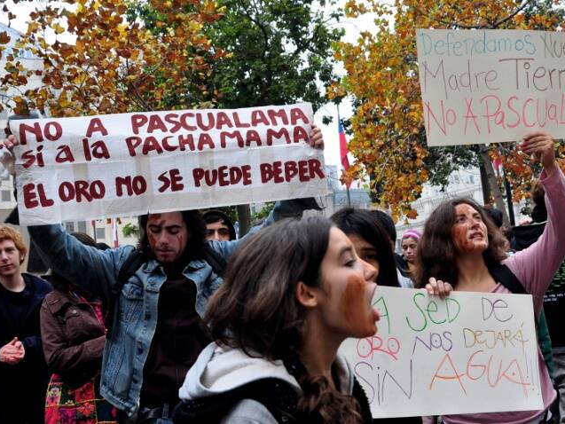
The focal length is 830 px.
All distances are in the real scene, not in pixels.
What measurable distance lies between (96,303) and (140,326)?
5.23ft

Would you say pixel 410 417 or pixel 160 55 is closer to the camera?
pixel 410 417

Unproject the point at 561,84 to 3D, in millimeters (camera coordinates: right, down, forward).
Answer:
(1525, -697, 4538)

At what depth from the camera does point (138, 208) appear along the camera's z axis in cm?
401

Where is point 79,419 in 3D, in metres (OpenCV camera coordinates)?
(-1.14, 1.17, 4.73)

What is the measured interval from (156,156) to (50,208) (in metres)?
0.56

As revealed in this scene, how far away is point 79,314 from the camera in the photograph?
4.88 m

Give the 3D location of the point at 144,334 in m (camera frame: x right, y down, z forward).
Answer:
(-0.60, 0.53, 3.62)

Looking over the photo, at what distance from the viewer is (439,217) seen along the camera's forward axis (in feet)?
13.5

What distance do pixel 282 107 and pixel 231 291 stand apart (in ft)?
7.29

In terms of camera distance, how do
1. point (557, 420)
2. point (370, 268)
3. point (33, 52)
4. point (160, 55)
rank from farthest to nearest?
1. point (160, 55)
2. point (33, 52)
3. point (557, 420)
4. point (370, 268)

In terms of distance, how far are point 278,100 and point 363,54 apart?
781 centimetres

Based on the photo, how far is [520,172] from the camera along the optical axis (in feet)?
38.1

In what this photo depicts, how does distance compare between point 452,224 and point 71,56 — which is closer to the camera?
point 452,224

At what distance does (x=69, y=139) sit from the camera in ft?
13.1

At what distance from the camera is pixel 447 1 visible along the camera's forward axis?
1260 cm

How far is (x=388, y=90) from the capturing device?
13524mm

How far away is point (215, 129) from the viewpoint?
13.6ft

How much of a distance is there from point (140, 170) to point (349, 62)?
10.4 m

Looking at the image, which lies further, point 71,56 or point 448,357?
point 71,56

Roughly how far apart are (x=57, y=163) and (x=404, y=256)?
4.89 metres

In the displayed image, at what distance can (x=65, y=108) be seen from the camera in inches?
424

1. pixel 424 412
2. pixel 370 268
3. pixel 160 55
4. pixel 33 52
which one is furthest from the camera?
pixel 160 55
